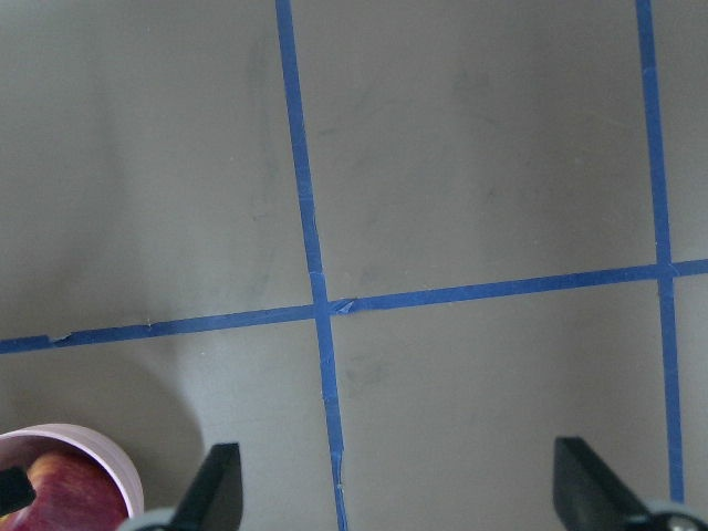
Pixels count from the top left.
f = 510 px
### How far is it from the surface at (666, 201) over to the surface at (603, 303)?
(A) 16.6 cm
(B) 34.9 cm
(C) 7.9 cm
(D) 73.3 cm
C

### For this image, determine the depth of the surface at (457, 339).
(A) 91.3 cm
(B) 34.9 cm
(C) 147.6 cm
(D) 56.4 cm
B

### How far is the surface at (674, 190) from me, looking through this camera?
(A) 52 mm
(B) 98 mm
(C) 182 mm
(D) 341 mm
D

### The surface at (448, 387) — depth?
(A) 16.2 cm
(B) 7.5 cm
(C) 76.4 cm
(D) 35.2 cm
D

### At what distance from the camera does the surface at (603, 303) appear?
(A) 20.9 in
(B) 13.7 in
B

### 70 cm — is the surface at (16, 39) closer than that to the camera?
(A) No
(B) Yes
B

